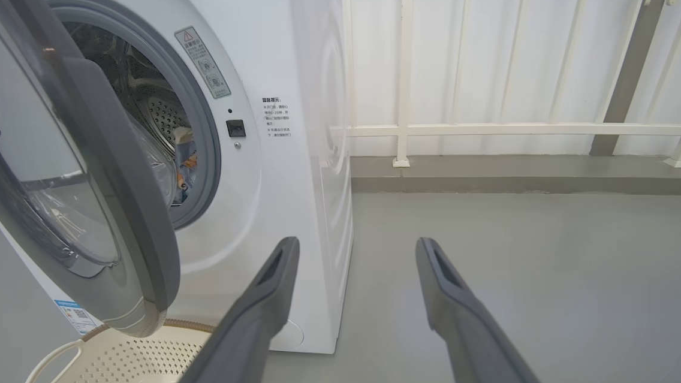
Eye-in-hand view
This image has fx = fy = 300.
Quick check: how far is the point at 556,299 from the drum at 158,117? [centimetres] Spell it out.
Ninety-seven centimetres.
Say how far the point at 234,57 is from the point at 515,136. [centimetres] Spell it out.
One hundred fourteen centimetres.
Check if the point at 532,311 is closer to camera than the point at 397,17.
Yes.
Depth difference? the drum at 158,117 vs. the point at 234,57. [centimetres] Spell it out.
Thirty-six centimetres.
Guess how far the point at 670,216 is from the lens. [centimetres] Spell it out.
Eighty-four centimetres.
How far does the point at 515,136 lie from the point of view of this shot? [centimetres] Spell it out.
One hundred twelve centimetres.
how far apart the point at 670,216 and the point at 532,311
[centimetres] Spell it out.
Sixty-nine centimetres.
